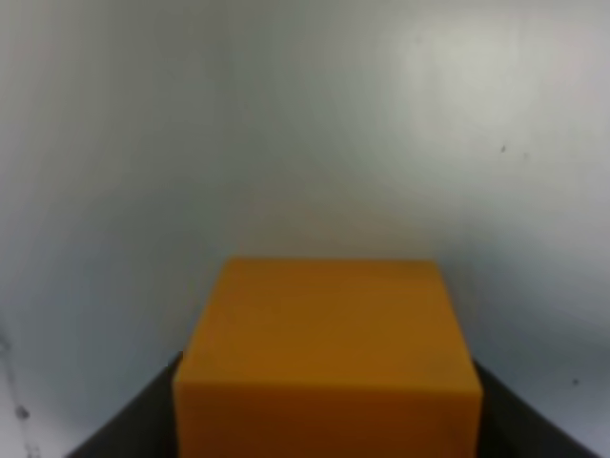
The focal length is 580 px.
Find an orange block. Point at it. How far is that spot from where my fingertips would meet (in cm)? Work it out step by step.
Where the fingertips would meet: pixel (326, 373), depth ≈ 12.4 cm
Orange block: pixel (326, 354), depth ≈ 7.9 cm
Ahead = object depth − fingertip depth = 7.9 − 12.4 = -4.5 cm
Right of the fingertips ≈ -0.1 cm
Down from the fingertips ≈ -1.4 cm
Distance = √(ahead² + right² + down²) = √((-4.5)² + (-0.1)² + (-1.4)²) = 4.7 cm
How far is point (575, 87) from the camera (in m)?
0.096
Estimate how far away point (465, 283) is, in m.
0.111
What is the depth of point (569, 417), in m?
0.121
